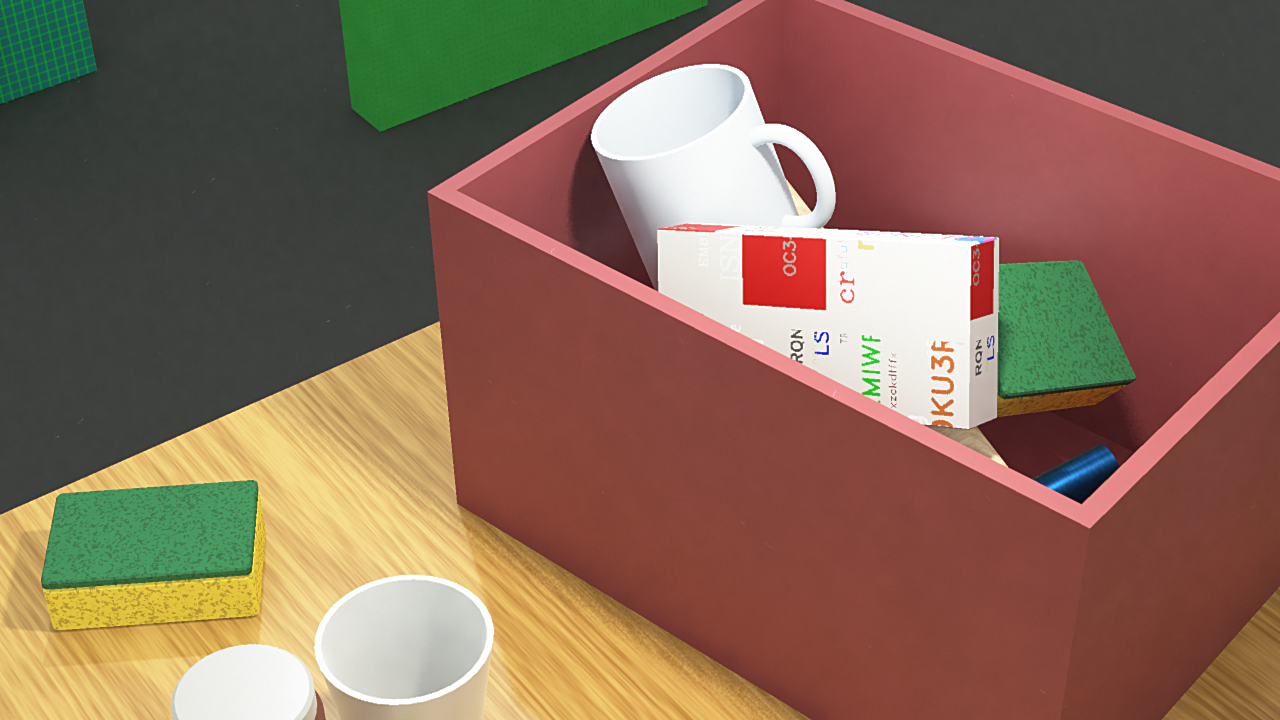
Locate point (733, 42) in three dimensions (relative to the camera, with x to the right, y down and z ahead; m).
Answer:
(0.055, -0.187, 1.260)

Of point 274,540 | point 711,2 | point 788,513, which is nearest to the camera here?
point 788,513

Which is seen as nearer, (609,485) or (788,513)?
(788,513)

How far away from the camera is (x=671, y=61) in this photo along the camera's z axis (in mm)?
1219

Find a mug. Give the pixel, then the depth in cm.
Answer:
(706, 167), 112.2 cm

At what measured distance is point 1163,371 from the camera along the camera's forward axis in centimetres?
122.7

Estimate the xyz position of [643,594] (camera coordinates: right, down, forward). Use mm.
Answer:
(2, 128, 1166)

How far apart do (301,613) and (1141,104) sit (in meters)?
2.183

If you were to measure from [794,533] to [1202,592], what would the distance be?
8.34 inches

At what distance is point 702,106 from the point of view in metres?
1.196

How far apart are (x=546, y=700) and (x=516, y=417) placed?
0.504ft

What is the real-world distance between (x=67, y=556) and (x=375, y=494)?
184 millimetres

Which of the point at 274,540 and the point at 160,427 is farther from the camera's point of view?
the point at 160,427

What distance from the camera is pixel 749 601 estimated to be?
1102 millimetres

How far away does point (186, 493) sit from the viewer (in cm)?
120.7

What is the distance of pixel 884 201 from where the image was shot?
1.311m

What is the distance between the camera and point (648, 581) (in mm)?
1157

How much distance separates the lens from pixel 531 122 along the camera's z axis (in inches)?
121.68
